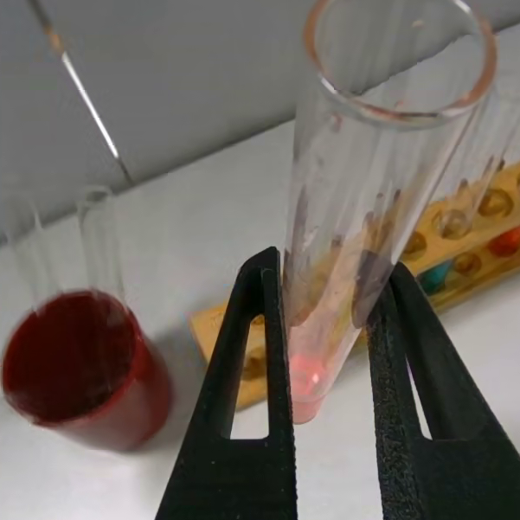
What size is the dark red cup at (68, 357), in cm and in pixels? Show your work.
Physical size ≈ 10.4 cm
Opposite edges: (12, 334), (170, 400)
Apparent size = sqrt((170 - 12)^2 + (400 - 334)^2) = 171 px
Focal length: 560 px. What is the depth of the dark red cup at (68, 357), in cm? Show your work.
Distance = focal length * physical size / apparent size = 560 * 10.4 / 171 = 34.1 cm
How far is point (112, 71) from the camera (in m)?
0.39
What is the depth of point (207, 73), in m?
0.43
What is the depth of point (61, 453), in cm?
38.0
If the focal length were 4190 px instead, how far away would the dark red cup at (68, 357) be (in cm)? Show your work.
Distance = focal length * physical size / apparent size = 4190 * 10.4 / 171 = 254.8 cm
